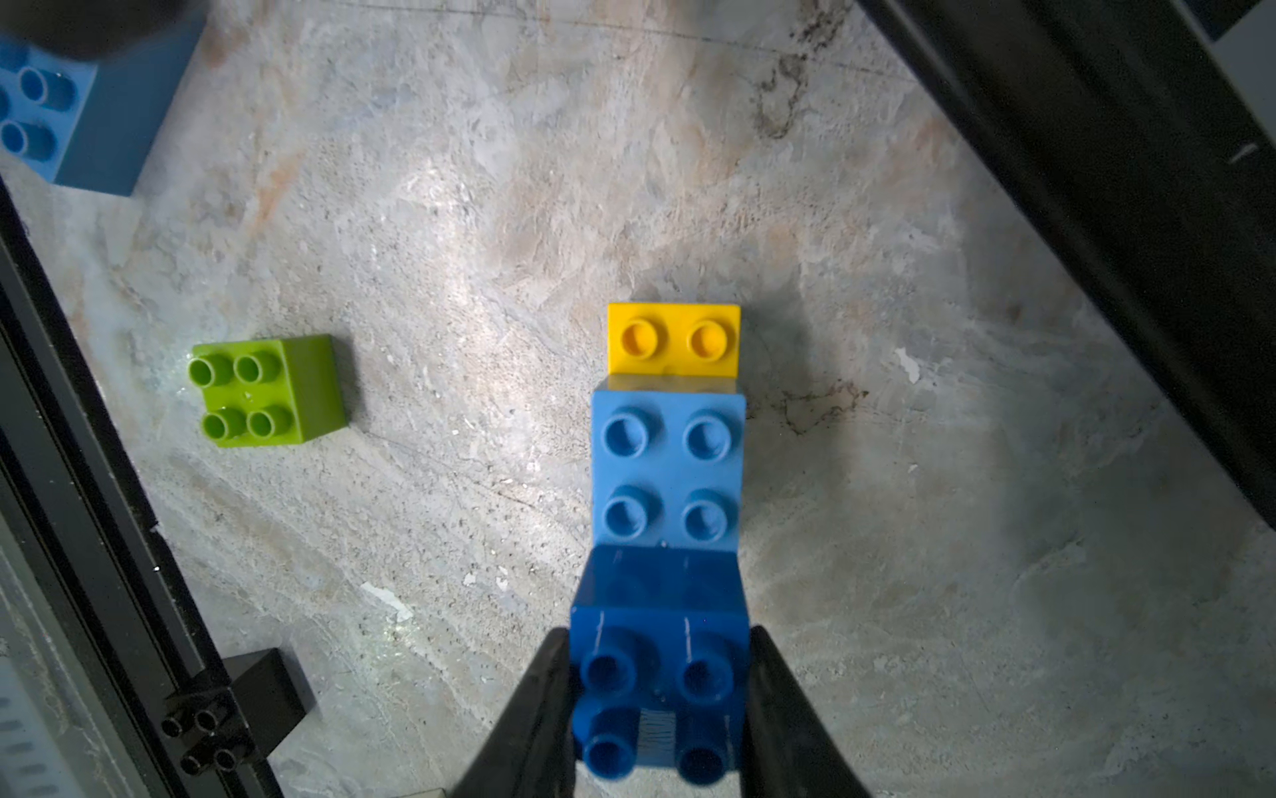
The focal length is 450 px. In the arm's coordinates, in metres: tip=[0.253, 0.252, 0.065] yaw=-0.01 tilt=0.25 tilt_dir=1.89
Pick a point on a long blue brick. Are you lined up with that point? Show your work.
Long blue brick: pixel (666, 444)
Going straight down, the gripper lands at: (653, 649)
Error right in the image ~ 0.003 m
Error up in the image ~ 0.039 m
Image right, in the arm's axes = (cos(yaw), sin(yaw)) = (cos(-0.01), sin(-0.01)) = (1.000, -0.010)
Image up, in the arm's axes = (-sin(yaw), cos(yaw)) = (0.010, 1.000)
Move = error right * image right + error up * image up = 0.003 * (1.000, -0.010) + 0.039 * (0.010, 1.000) = (0.003, 0.039) m
Goal = tip + move = (0.253, 0.252) + (0.003, 0.039) = (0.256, 0.291) m
Length of the move = sqrt(0.003**2 + 0.039**2) = 0.039 m
Lined up (within 0.02 m)? 0.039 >= 0.02, so no
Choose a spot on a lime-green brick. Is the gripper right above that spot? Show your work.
Lime-green brick: pixel (268, 384)
Going straight down, the gripper lands at: (653, 649)
Error right in the image ~ -0.127 m
Error up in the image ~ 0.041 m
Image right, in the arm's axes = (cos(yaw), sin(yaw)) = (cos(-0.01), sin(-0.01)) = (1.000, -0.010)
Image up, in the arm's axes = (-sin(yaw), cos(yaw)) = (0.010, 1.000)
Move = error right * image right + error up * image up = -0.127 * (1.000, -0.010) + 0.041 * (0.010, 1.000) = (-0.127, 0.042) m
Goal = tip + move = (0.253, 0.252) + (-0.127, 0.042) = (0.126, 0.294) m
Length of the move = sqrt((-0.127)**2 + 0.042**2) = 0.134 m
Lined up (within 0.02 m)? 0.134 >= 0.02, so no
